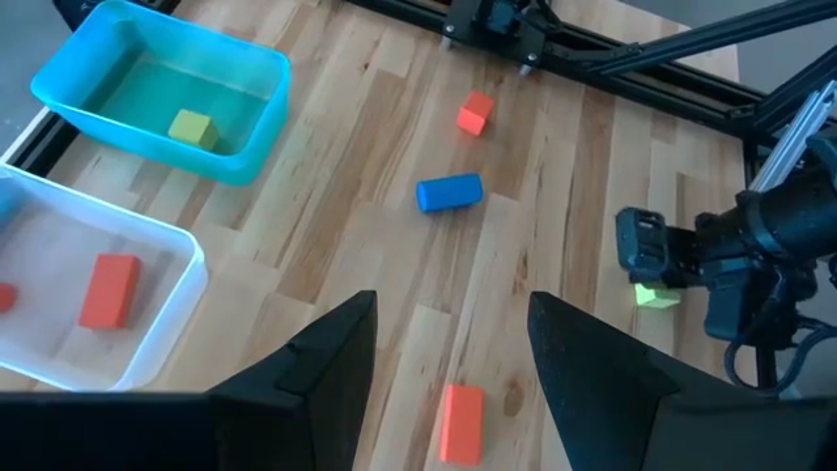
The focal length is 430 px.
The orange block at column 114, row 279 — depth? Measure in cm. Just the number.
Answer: 34.5
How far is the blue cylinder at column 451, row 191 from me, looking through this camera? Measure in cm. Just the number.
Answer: 42.1
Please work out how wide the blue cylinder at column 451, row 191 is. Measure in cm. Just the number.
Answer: 3.1
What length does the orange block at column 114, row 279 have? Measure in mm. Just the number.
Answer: 62
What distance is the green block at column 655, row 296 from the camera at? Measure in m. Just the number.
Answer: 0.416
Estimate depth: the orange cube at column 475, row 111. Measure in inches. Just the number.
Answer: 18.1
